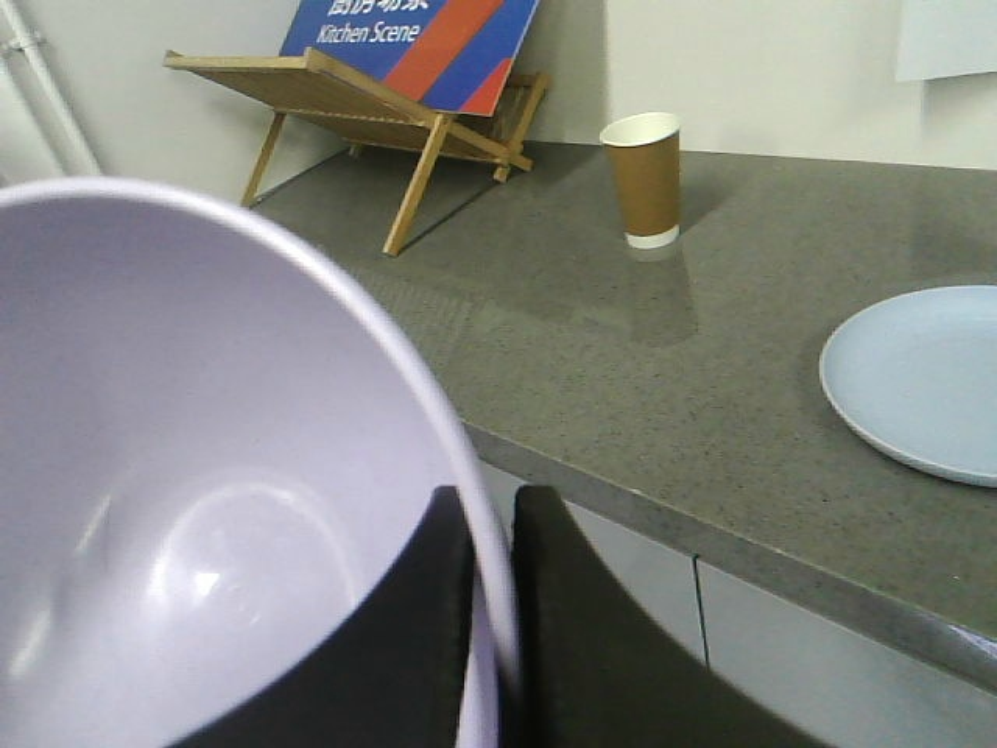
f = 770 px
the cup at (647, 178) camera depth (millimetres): 837
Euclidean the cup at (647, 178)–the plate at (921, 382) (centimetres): 35.9
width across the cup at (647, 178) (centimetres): 7.2
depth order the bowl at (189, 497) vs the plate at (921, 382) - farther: plate
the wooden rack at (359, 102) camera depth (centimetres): 102.7
